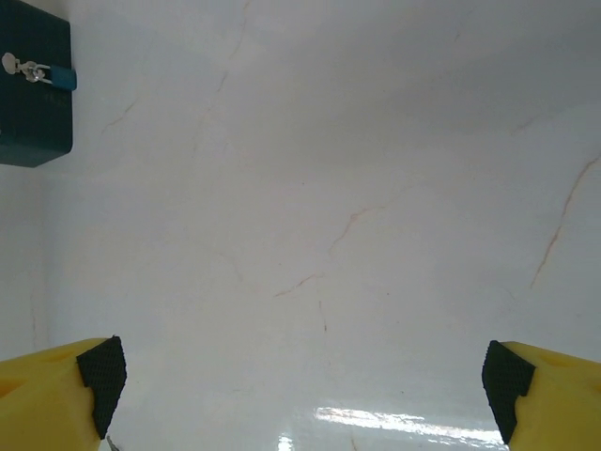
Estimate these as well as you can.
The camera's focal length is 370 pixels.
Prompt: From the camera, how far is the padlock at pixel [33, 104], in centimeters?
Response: 41.3

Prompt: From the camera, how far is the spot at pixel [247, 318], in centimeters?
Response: 28.4

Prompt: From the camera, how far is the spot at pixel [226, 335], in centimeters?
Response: 29.6

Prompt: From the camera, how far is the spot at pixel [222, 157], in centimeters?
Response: 30.2

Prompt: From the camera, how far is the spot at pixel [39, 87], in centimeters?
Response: 41.9

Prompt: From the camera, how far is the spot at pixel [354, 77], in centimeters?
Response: 23.6

